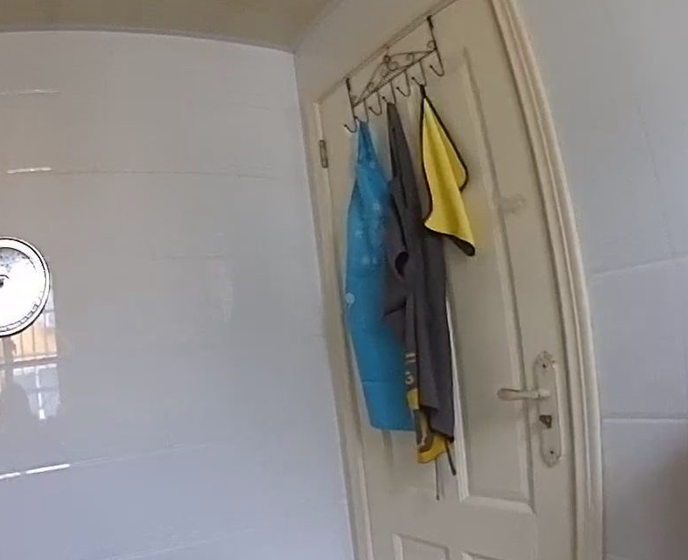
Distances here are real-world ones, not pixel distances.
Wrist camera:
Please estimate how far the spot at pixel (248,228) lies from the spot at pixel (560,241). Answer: That's roughly 1.046m.
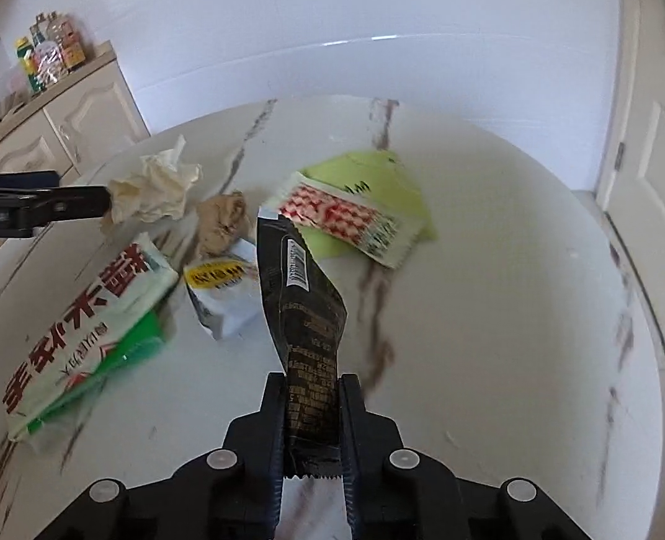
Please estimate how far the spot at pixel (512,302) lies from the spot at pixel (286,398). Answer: That's roughly 0.098m.
